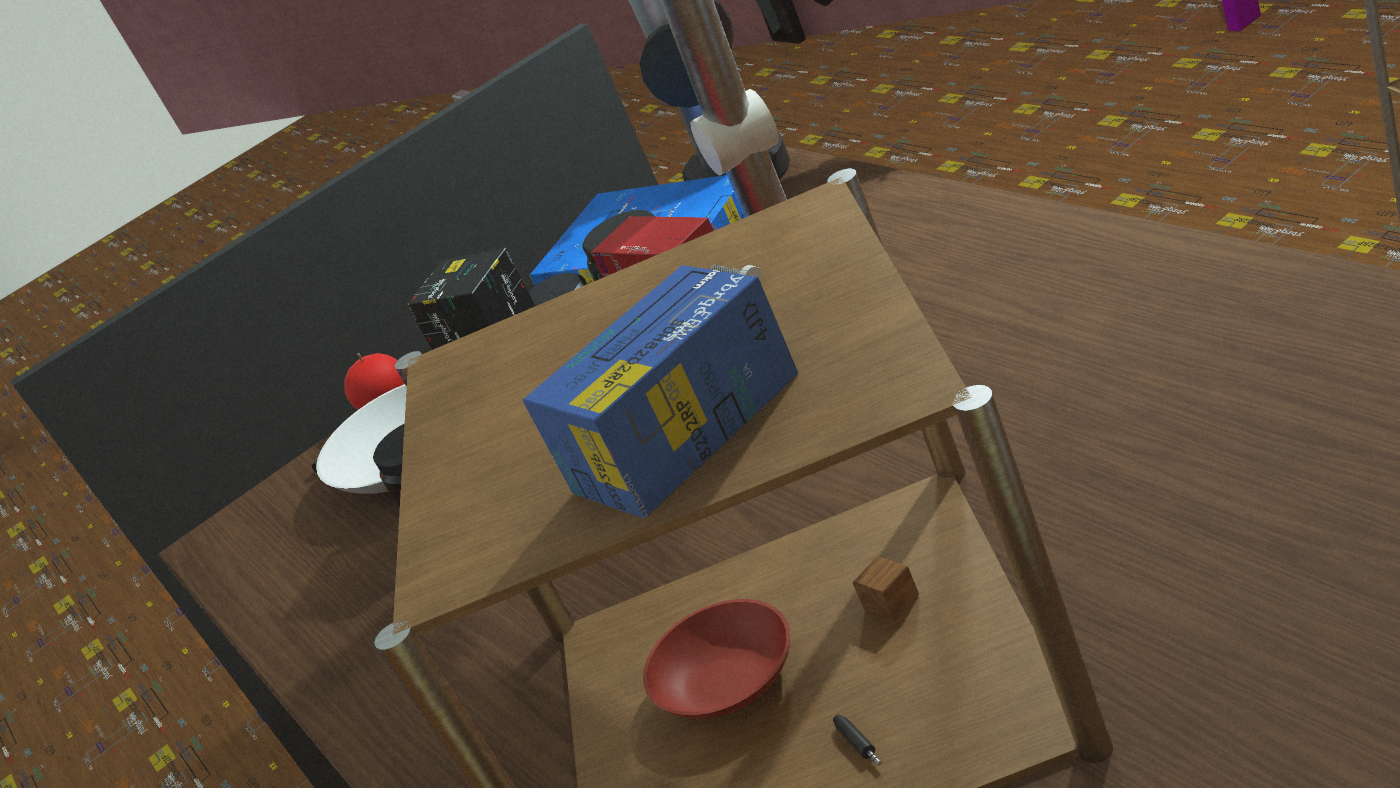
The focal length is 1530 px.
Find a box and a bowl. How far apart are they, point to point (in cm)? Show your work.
Box: pixel (662, 388), depth ≈ 81.9 cm
Bowl: pixel (717, 659), depth ≈ 112.6 cm
Difference across the image ≈ 20.1 cm
Depth difference = 112.6 - 81.9 = 30.7 cm
Distance = √(difference across the image² + depth difference²) = √(20.1² + 30.7²) = 36.7 cm
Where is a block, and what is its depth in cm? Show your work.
Pixel: (886, 588)
Edges: (865, 610), (906, 566)
Span in pixels = √((906 - 865)² + (610 - 566)²) = 60 px
Physical span ≈ 4.5 cm
Depth = focal length × physical span / span in pixels = 1530 × 4.5 / 60 = 114.8 cm
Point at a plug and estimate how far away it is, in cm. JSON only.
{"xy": [855, 738], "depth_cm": 100.3}
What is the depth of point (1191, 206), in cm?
304.5
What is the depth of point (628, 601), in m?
1.230
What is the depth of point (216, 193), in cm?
558.5
